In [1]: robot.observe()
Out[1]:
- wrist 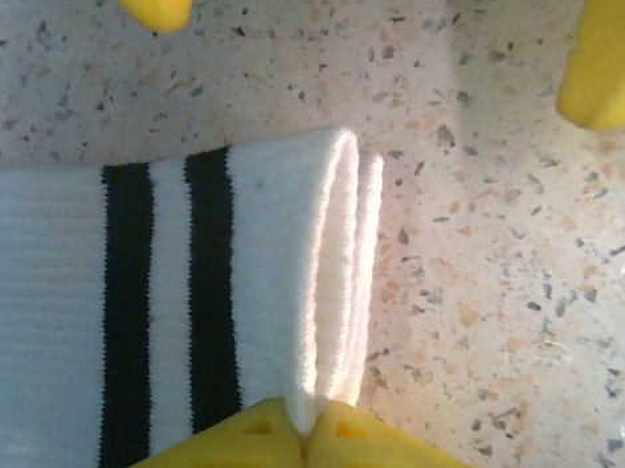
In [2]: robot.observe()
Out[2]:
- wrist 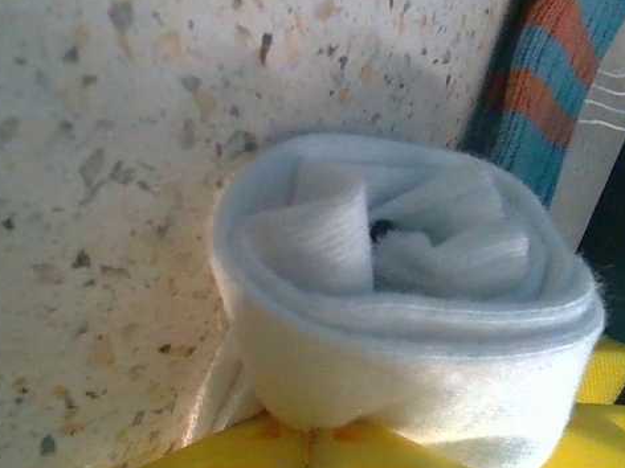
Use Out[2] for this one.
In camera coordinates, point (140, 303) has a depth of 2.4 inches.
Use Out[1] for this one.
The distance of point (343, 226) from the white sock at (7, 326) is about 3.0 inches.
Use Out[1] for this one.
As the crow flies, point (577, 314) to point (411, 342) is 1.2 inches.
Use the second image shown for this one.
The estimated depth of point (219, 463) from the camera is 2.7 inches.
